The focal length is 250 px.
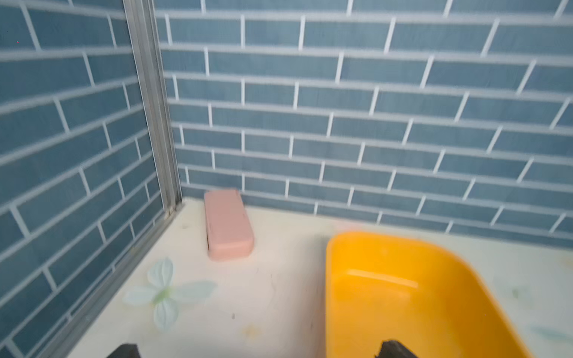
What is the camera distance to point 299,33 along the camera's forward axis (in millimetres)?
398

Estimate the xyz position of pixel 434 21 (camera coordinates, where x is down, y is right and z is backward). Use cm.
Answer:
(-19.3, 19.2, -37.8)

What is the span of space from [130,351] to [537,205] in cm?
60.4

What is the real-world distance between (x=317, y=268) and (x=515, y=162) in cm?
35.1

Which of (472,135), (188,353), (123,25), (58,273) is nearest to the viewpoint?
(188,353)

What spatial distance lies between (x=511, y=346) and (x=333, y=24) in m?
0.41

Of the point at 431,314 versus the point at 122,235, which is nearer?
the point at 431,314

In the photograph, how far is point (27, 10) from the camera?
0.792 feet

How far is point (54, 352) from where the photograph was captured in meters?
0.25

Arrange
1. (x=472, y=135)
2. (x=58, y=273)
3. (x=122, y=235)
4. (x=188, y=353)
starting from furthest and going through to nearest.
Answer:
(x=472, y=135), (x=122, y=235), (x=58, y=273), (x=188, y=353)

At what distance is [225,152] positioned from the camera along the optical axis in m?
0.49

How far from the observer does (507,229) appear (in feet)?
1.59

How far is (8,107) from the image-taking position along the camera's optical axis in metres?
0.23

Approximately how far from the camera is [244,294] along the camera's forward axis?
1.041 feet

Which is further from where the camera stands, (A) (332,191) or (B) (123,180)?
(A) (332,191)

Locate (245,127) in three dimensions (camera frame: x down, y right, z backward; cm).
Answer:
(-8.6, -8.0, -46.8)

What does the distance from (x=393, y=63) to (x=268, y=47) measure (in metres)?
0.19

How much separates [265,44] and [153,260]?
35.4 centimetres

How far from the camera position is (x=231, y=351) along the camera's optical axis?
9.96 inches

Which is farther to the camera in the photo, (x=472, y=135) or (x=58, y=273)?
(x=472, y=135)

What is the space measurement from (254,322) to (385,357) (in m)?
0.23

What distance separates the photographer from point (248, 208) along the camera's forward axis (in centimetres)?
48.4

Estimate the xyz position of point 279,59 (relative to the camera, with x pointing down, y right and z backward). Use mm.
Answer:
(-174, -14, -415)
